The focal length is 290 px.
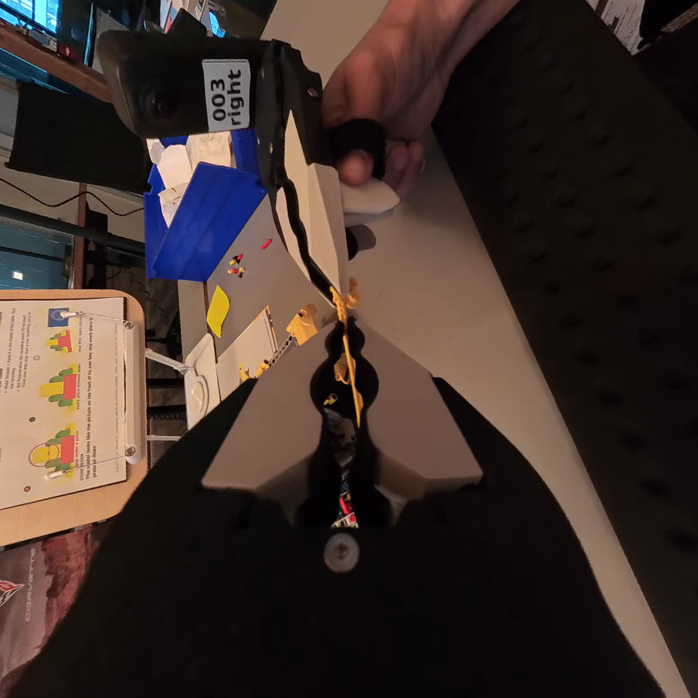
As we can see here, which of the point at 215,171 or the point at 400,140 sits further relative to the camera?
the point at 215,171

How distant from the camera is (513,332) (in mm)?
200

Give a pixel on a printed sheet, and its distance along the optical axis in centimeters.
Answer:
(62,400), 40.5 centimeters

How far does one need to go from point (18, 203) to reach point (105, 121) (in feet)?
11.703

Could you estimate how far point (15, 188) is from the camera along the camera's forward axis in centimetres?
328.8

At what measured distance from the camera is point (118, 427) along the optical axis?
0.414 m

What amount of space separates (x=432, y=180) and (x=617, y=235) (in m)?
0.148

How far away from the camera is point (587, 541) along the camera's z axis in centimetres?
16.7

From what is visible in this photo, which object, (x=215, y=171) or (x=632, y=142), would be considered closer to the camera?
(x=632, y=142)

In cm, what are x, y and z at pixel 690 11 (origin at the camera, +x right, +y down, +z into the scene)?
(30.6, -30.2, 26.2)

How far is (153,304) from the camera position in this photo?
11.018 feet

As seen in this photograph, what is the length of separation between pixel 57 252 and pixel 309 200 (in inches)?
185.62

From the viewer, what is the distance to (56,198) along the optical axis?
11.605 feet

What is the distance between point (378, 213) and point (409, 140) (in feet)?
0.322

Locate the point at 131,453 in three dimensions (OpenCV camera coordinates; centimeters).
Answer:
(-30.1, 14.5, 40.5)

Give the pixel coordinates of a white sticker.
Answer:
(226, 95)

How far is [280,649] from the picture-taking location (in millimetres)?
40

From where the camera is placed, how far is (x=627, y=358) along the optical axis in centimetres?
14.5

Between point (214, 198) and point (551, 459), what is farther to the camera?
point (214, 198)
